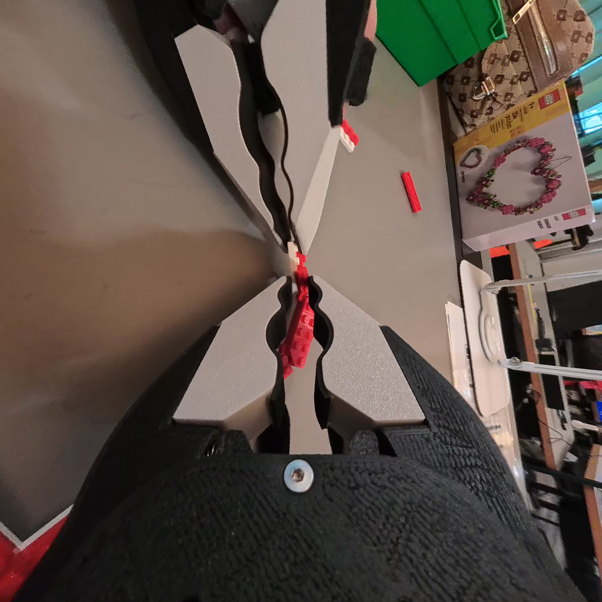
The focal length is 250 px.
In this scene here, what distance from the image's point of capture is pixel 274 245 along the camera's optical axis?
164mm

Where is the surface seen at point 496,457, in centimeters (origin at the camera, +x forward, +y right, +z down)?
(5.6, 4.4, 3.5)

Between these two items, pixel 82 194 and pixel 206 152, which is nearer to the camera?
pixel 82 194

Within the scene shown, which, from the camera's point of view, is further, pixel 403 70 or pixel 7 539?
pixel 403 70

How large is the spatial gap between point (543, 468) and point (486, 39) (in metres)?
1.60

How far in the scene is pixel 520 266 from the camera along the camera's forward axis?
1.34m

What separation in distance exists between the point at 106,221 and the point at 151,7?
85 mm

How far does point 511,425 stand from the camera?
425 millimetres

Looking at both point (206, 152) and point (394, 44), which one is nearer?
point (206, 152)

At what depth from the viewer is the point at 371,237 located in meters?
0.24

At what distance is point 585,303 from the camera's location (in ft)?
6.21

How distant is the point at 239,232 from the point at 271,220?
0.03m

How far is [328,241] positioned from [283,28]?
0.12 m

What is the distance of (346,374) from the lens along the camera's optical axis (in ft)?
0.25

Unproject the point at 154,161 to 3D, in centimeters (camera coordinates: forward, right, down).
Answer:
(12.4, -7.2, -6.9)

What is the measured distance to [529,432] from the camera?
4.003 ft

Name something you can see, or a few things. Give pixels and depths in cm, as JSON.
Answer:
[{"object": "loose long red plate", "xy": [411, 192], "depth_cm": 29.8}, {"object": "patterned handbag", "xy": [527, 49], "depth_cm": 40.8}, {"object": "lego box", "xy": [521, 169], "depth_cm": 36.5}, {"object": "red-and-white mat", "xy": [19, 567], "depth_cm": 7.6}, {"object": "green bin", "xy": [436, 32], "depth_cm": 30.7}, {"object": "grey table", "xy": [374, 247], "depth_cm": 24.0}]

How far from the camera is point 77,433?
0.09 m
